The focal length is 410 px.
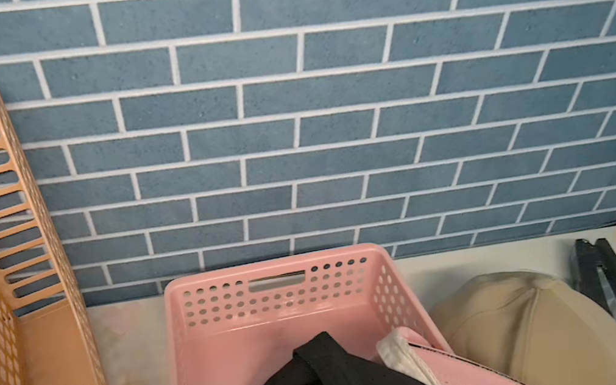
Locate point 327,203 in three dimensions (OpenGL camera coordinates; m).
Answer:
(0.021, -0.015, -0.536)

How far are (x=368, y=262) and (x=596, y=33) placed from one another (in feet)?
1.107

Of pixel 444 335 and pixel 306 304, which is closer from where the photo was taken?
pixel 444 335

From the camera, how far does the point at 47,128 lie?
14.53 inches

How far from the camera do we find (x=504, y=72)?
1.650 ft

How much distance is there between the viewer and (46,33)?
1.072 feet

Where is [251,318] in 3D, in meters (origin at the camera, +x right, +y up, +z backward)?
(-0.070, -0.144, -0.481)

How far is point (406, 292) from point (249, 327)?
185mm

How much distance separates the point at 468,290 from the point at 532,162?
0.258 meters

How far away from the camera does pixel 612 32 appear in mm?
514

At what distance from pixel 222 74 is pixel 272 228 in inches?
8.08

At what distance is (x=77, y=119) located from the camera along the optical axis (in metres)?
0.374

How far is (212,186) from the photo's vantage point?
46.7 centimetres

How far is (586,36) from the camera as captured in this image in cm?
50.7

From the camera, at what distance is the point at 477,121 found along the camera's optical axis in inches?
20.88

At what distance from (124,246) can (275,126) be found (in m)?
0.228

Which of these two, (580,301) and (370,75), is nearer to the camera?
(580,301)

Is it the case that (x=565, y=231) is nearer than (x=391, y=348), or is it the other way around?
(x=391, y=348)

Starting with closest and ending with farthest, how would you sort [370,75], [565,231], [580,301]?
1. [580,301]
2. [370,75]
3. [565,231]

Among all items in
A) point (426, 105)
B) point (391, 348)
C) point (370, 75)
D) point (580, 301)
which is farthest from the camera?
point (426, 105)

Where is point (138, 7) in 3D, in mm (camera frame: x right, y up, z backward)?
(-148, 148, -341)

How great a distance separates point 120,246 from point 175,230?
6.9cm

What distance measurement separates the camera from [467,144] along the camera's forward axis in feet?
1.794
